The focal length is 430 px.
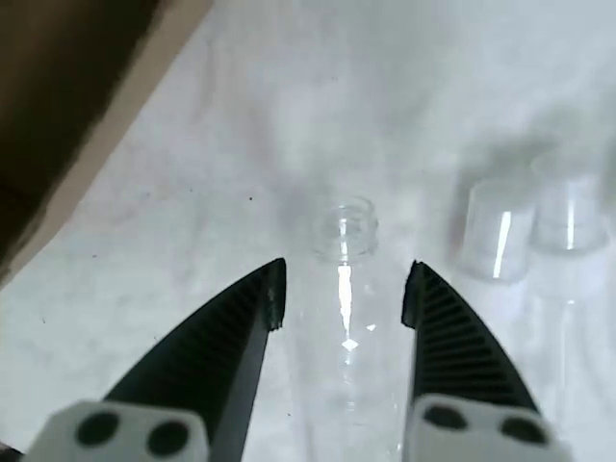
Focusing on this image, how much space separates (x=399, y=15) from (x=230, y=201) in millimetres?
77

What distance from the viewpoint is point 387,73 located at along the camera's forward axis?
0.13 meters

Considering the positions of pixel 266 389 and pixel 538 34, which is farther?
pixel 266 389

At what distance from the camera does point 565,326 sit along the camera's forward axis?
160mm

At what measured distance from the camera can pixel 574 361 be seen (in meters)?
0.17

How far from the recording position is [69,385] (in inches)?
7.52

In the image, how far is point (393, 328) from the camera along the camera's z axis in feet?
0.56

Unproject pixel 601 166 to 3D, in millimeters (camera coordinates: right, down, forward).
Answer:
(88, -20, 134)

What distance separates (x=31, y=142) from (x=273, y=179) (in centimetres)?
7.7

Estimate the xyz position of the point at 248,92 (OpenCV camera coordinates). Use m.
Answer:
(-0.020, -0.042, 0.132)

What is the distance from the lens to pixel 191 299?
0.17m

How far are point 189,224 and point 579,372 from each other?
0.16m

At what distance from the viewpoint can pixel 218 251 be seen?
0.519 feet

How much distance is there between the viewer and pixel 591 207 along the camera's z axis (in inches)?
5.08

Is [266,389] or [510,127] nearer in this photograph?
[510,127]

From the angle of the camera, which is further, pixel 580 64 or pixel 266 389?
pixel 266 389

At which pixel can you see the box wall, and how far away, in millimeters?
[88, 135], 136 millimeters
